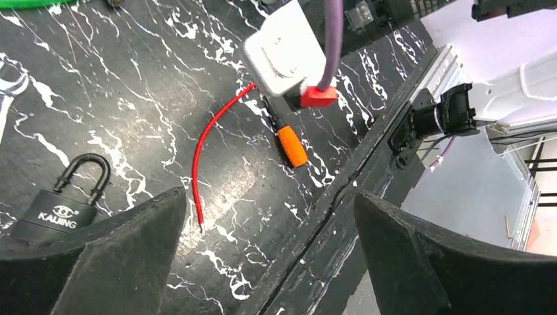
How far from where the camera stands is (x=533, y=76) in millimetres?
411

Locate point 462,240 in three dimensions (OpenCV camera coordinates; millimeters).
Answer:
(55, 23, 82)

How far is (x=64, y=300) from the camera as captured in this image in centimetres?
6.4

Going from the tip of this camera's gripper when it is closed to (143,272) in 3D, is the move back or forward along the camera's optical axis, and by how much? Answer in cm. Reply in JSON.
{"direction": "back", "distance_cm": 4.7}

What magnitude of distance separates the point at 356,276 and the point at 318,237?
0.104 meters

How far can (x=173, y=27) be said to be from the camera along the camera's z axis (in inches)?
15.07

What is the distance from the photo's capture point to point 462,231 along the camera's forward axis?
65.4 centimetres

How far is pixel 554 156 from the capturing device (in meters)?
2.584

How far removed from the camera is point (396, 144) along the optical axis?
0.570 m

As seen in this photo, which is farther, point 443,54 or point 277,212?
point 443,54

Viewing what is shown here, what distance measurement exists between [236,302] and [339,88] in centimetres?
39.3

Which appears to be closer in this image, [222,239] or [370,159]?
[222,239]

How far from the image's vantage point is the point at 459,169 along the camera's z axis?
0.683 metres

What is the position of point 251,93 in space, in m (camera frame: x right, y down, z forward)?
(-0.033, -0.101, 0.428)

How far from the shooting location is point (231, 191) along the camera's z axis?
39.2 centimetres

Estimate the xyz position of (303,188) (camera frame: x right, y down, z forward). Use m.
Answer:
(0.048, 0.045, 0.452)

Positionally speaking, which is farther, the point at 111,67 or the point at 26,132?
the point at 111,67

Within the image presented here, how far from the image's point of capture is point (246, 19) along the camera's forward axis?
17.39 inches

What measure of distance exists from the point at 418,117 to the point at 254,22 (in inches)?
14.83

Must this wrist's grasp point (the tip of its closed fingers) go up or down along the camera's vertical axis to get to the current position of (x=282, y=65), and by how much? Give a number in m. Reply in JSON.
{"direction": "up", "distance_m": 0.077}

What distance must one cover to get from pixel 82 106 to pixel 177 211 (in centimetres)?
26.1

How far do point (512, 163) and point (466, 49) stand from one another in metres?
0.379

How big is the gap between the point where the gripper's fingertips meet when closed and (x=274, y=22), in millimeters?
102

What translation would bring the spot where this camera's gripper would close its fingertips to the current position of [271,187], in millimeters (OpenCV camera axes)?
(0, 23, 274)

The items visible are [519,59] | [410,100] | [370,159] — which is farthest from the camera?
[519,59]

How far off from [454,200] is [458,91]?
10.97 inches

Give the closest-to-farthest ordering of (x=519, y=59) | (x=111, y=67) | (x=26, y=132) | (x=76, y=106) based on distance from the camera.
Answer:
(x=26, y=132), (x=76, y=106), (x=111, y=67), (x=519, y=59)
